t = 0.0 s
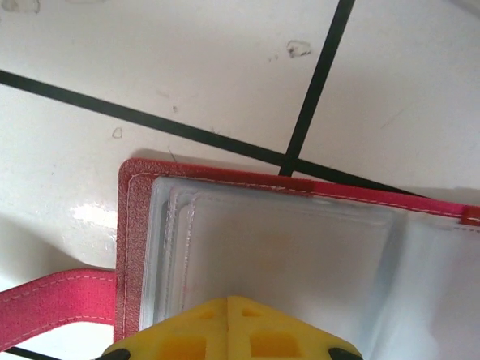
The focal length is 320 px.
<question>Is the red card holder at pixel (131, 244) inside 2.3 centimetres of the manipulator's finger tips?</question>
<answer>nope</answer>
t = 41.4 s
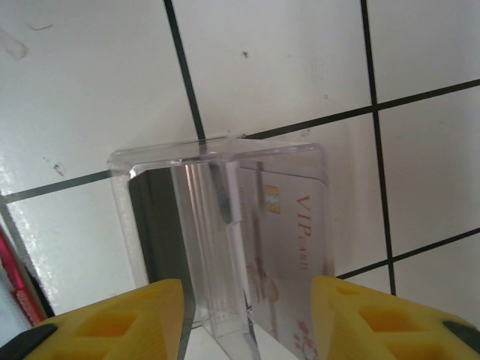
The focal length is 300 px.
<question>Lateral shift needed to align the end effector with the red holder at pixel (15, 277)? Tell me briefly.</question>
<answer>11.3 centimetres to the left, roughly.</answer>
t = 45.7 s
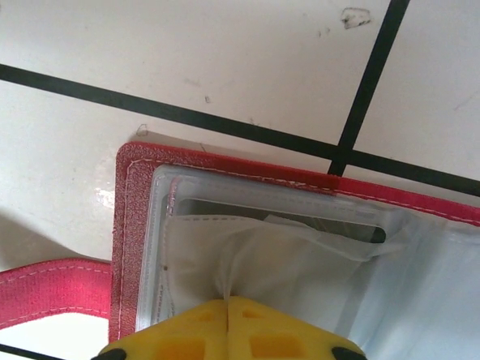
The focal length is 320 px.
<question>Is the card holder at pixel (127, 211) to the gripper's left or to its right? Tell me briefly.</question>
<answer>Left for the card holder at pixel (127, 211).</answer>
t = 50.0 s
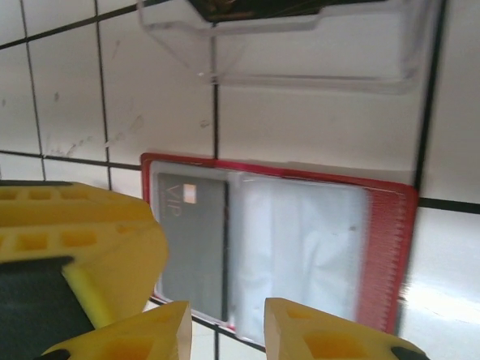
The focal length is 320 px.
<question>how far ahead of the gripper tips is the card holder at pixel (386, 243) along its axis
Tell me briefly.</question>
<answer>Around 4.6 centimetres to go.</answer>
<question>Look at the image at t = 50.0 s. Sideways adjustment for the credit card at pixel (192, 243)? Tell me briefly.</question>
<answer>It comes to 2.0 centimetres to the left.</answer>
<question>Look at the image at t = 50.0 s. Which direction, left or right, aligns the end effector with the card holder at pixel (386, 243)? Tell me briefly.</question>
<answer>Right, as far as I can tell.</answer>
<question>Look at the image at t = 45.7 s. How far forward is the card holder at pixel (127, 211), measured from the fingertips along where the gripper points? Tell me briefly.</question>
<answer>About 1.1 centimetres along the axis.</answer>
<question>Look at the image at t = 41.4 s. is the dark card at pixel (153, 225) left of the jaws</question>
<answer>yep</answer>
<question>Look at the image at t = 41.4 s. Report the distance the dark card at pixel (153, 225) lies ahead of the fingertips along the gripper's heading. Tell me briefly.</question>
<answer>About 6.0 centimetres, forward only.</answer>
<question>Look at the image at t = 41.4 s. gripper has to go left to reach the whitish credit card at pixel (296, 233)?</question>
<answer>nope</answer>
